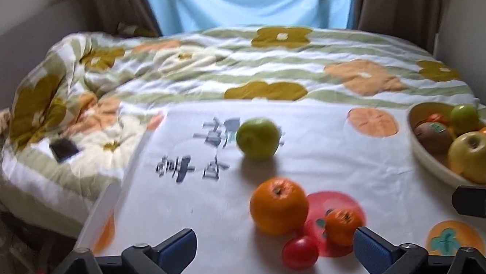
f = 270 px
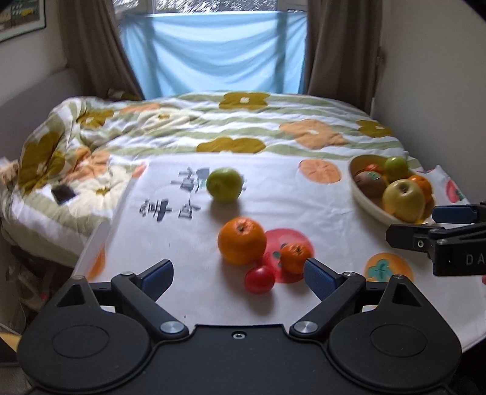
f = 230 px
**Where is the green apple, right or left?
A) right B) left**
A)

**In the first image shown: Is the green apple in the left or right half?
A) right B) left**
A)

